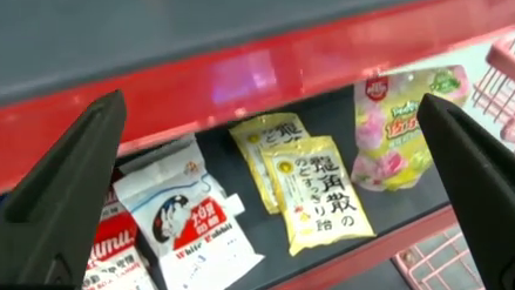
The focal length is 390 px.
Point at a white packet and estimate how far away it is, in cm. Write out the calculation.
Location: (171, 196)
Opposite edges: (152, 249), (229, 210)
Apparent size = √((229 - 152)² + (249 - 210)²) = 86 px
Physical size ≈ 11.8 cm
Distance = focal length · physical size / apparent size = 390 · 11.8 / 86 = 53.5 cm
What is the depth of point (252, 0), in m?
0.247
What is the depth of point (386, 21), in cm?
24.3
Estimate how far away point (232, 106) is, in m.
0.223
